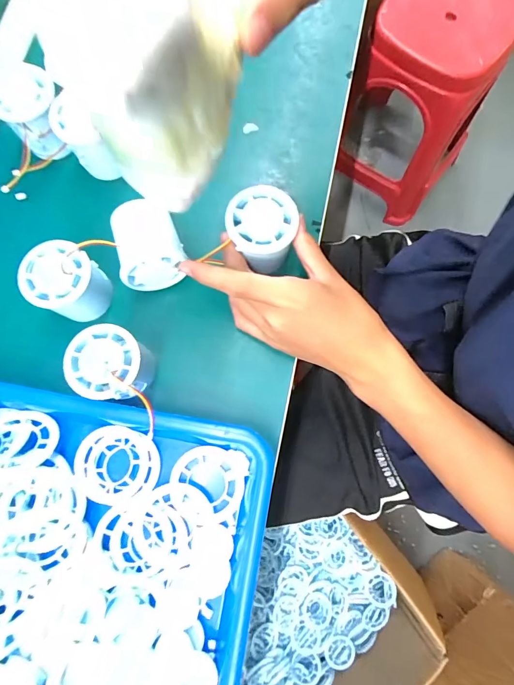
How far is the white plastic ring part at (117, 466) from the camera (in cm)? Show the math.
Opposite edges: (73, 465), (160, 465)
Actual span ≈ 7.0 cm
Span in pixels = 160 - 73 = 87 px
Focal length ≈ 360 px
Distance = focal length · actual span / span in pixels = 360 · 7.0 / 87 = 29.0 cm
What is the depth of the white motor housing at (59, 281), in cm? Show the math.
Opposite edges: (16, 282), (111, 282)
Actual span ≈ 8.0 cm
Span in pixels = 111 - 16 = 95 px
Distance = focal length · actual span / span in pixels = 360 · 8.0 / 95 = 30.3 cm
